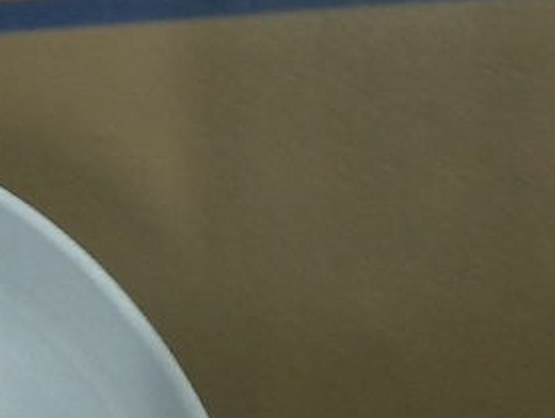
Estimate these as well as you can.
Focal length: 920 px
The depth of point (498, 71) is 9.1 in.
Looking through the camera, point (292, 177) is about 9.0 in away.
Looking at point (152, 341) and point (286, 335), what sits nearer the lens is point (152, 341).
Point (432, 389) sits 8.3 in from the camera.
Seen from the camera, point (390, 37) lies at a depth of 9.3 in.
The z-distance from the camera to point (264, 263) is 8.8 in.
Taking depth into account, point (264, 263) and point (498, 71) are 2.9 in apart.
